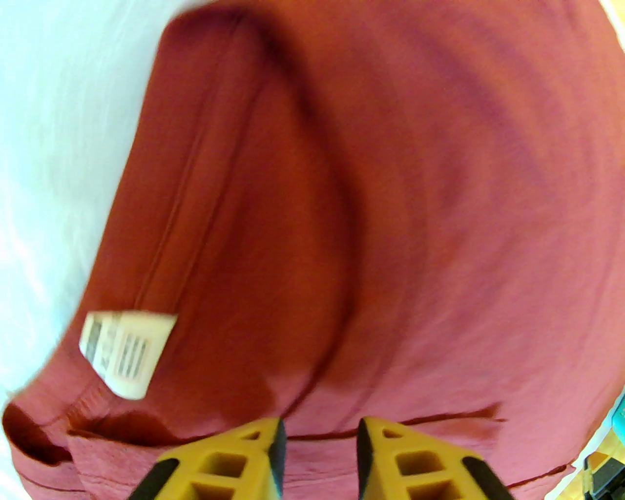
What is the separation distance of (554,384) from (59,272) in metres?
0.29

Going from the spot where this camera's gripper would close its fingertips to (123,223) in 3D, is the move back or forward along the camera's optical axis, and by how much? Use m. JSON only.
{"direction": "back", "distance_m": 0.019}

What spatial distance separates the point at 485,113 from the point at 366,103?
0.165 ft

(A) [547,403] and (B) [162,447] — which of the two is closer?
(B) [162,447]

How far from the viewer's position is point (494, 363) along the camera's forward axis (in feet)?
0.44

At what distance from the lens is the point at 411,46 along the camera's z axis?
8.2 centimetres

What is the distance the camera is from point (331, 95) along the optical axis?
80mm

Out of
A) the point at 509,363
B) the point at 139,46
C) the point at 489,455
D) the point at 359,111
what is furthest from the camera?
the point at 489,455

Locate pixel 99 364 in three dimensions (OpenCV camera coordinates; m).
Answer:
(-0.060, 0.029, 0.073)

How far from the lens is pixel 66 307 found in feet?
0.23

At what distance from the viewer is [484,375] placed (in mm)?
134

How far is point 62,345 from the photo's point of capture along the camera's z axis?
7.3cm

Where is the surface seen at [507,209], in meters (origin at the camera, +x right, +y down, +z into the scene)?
(0.077, -0.020, 0.110)

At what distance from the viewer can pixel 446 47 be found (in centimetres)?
8.6

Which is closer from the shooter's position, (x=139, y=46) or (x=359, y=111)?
(x=139, y=46)

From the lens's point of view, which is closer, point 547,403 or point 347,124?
point 347,124

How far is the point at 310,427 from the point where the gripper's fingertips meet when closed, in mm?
23

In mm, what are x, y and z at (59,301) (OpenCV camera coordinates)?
(-72, 12, 71)

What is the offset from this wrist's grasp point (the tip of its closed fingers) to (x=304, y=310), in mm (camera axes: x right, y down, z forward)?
(3, -31, 3)

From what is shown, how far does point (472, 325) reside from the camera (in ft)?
0.39

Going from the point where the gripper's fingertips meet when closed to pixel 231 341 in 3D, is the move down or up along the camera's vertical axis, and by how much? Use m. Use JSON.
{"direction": "up", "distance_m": 0.023}

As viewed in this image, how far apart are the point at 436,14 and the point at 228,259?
0.11 metres

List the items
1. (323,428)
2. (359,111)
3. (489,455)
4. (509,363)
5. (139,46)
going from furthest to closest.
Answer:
(489,455) > (509,363) > (323,428) > (359,111) > (139,46)

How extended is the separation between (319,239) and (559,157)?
129 millimetres

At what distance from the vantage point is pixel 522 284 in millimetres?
125

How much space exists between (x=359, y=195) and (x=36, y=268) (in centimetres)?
9.7

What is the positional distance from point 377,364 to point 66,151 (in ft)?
0.39
